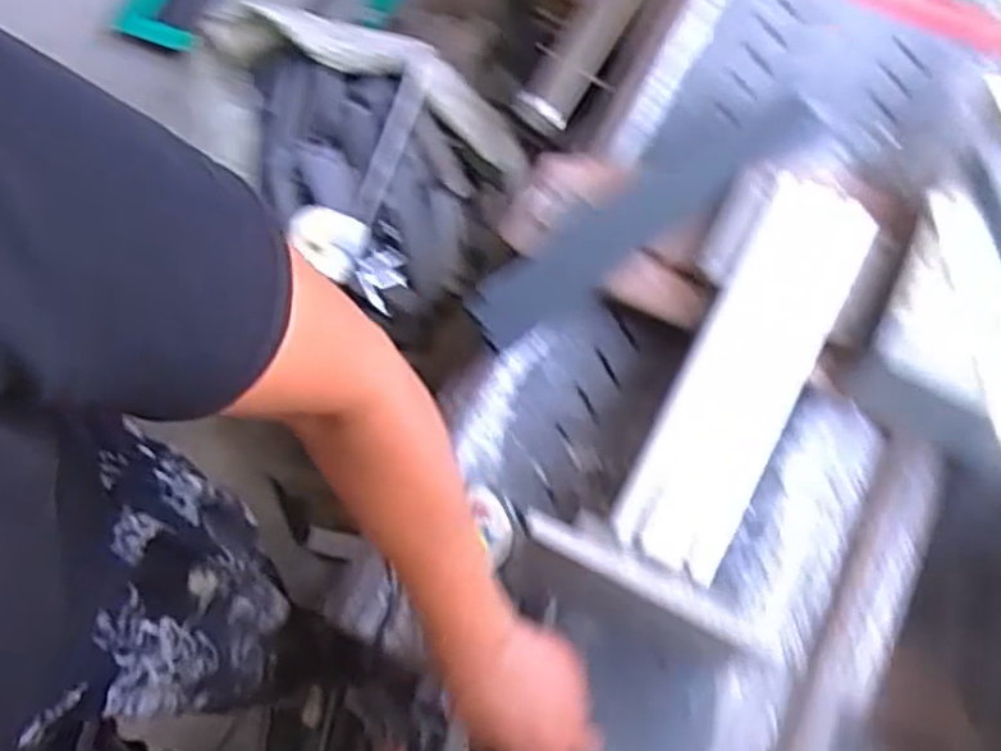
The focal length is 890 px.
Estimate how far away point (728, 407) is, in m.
0.703
